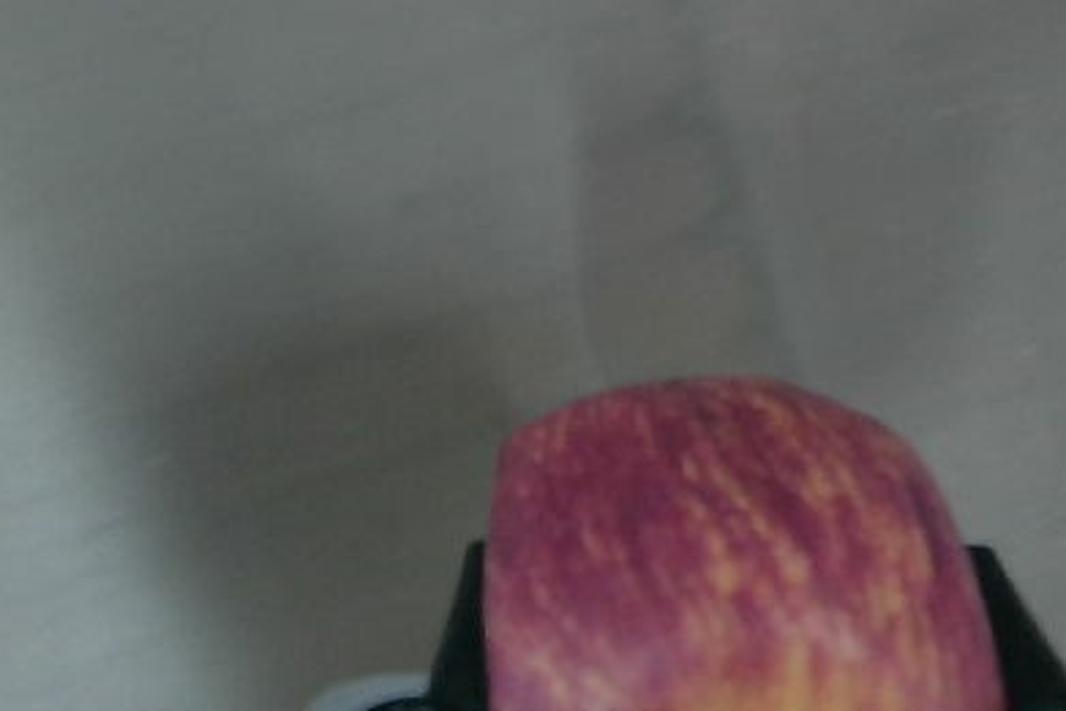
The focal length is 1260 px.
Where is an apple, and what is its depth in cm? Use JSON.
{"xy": [742, 663], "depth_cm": 11.0}
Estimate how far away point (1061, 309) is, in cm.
20.2
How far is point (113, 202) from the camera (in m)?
0.198
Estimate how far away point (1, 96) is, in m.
0.196
